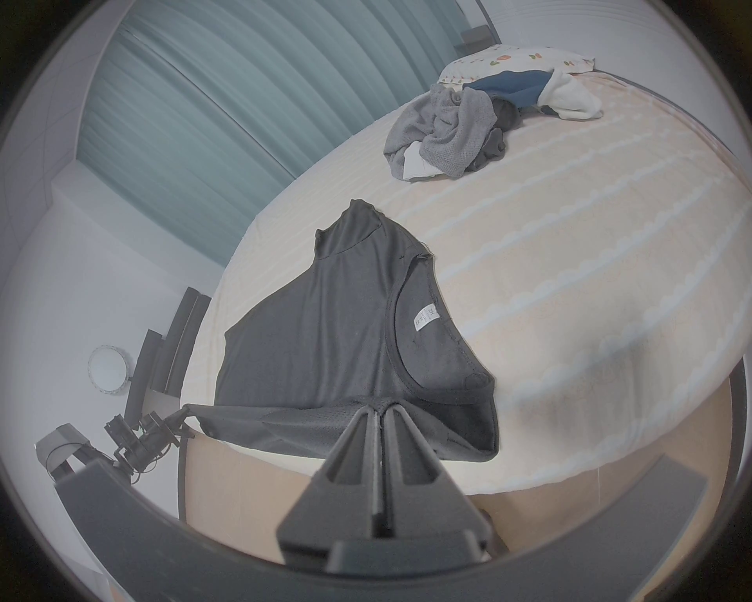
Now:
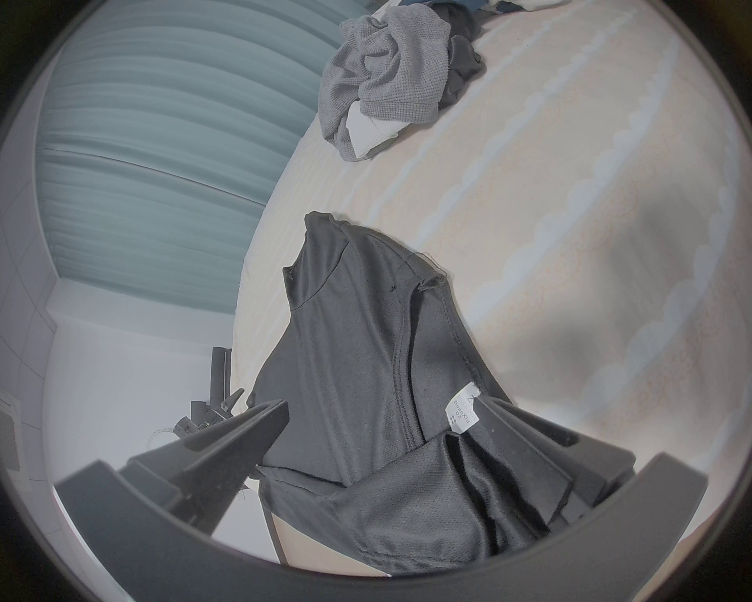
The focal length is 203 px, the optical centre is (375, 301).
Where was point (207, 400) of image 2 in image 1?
[163, 335]
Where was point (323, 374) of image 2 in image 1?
[331, 302]
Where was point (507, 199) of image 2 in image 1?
[475, 231]
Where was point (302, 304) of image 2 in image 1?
[326, 257]
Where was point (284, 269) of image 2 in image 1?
[318, 231]
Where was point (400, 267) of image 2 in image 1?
[410, 246]
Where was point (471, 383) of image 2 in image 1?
[432, 304]
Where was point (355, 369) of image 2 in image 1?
[361, 298]
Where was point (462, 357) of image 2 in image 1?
[429, 293]
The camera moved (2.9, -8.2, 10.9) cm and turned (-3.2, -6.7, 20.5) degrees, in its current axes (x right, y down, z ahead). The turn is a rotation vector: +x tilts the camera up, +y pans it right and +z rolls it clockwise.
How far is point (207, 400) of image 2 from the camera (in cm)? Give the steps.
In image 1: (163, 335)
Lens distortion: too large to triangulate
Depth: about 167.5 cm
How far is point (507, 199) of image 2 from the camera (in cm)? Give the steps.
In image 1: (475, 231)
Lens distortion: too large to triangulate
Depth: about 11.0 cm
